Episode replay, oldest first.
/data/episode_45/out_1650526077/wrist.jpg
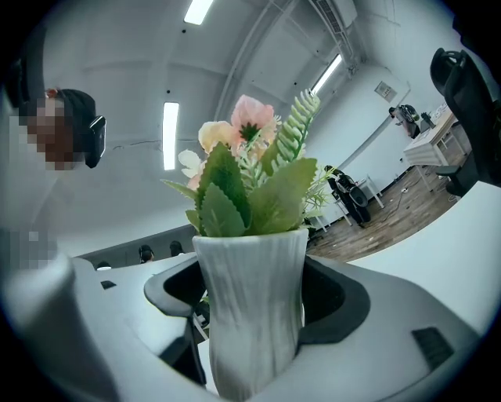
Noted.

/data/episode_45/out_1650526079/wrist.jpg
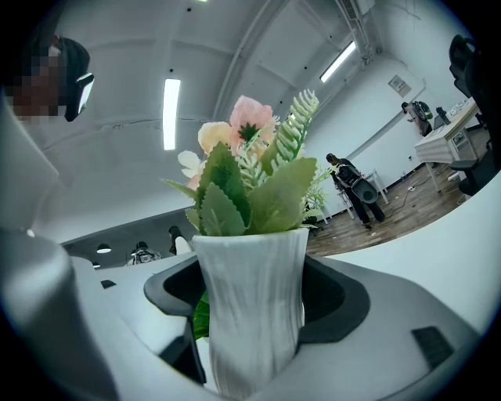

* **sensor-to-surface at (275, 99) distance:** 261 cm
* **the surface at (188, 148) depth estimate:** 296 cm
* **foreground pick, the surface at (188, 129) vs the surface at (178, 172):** the surface at (188, 129)
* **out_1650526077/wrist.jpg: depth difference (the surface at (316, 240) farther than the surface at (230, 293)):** 326 cm
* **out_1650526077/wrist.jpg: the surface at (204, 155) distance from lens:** 311 cm
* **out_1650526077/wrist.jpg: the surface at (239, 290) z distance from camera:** 7 cm
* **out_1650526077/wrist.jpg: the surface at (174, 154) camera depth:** 179 cm
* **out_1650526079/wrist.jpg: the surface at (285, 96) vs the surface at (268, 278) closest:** the surface at (268, 278)
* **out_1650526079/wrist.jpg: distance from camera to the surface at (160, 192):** 279 cm
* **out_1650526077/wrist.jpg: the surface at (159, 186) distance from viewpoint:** 297 cm
